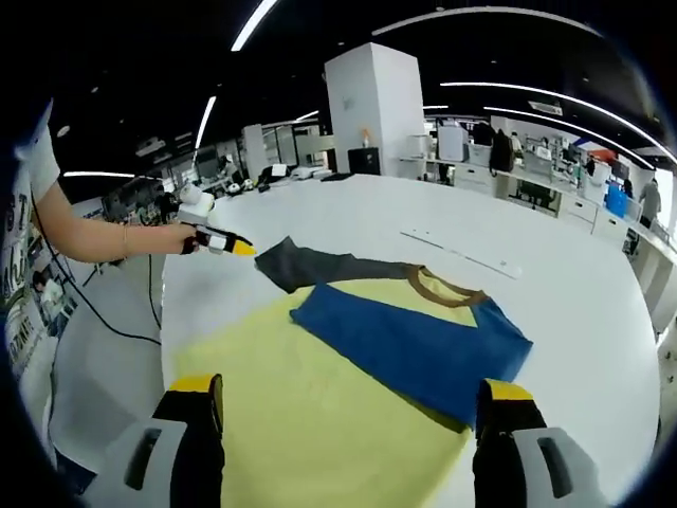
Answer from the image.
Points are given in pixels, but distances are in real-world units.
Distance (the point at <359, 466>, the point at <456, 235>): 51.6 cm
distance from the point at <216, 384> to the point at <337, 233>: 51.2 cm
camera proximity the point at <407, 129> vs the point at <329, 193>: the point at <329, 193>
